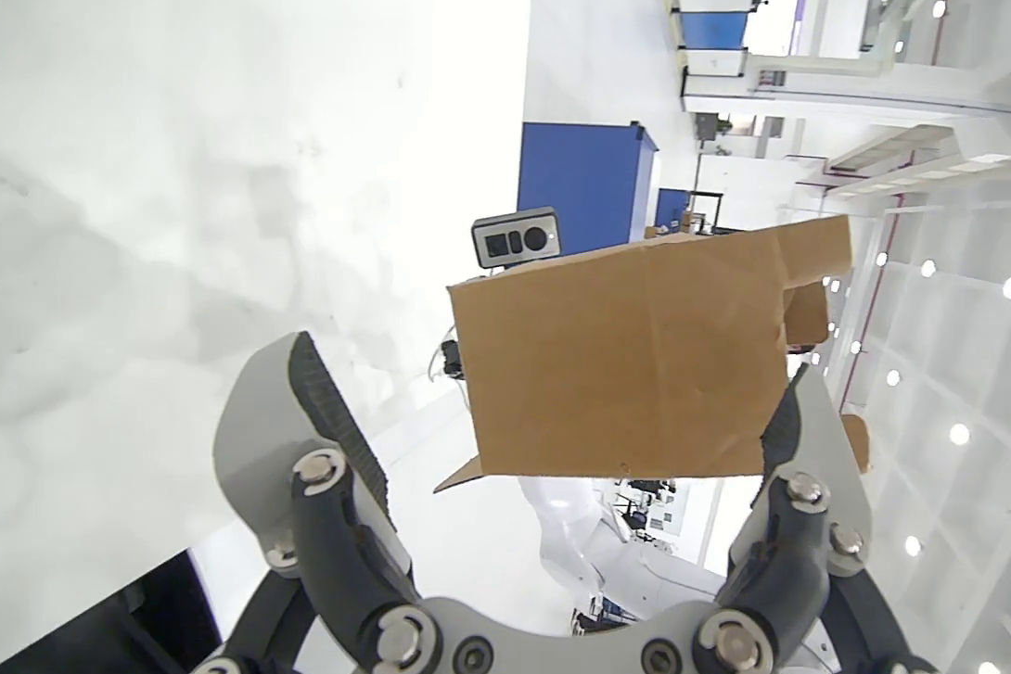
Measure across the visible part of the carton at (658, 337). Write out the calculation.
Real span ≈ 8.1 cm
Endpoints: (647, 241), (676, 477)
Apparent span = √((676 − 647)² + (477 − 241)²) = 238 px
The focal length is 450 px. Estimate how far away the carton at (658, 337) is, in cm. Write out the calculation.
Distance = focal length × real span ÷ apparent span = 450 × 8.1 ÷ 238 = 15.3 cm
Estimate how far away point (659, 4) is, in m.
4.54
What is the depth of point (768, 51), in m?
5.69
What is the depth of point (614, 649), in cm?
6.0
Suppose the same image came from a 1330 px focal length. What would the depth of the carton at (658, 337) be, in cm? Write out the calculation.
Distance = focal length × real span ÷ apparent span = 1330 × 8.1 ÷ 238 = 45.3 cm
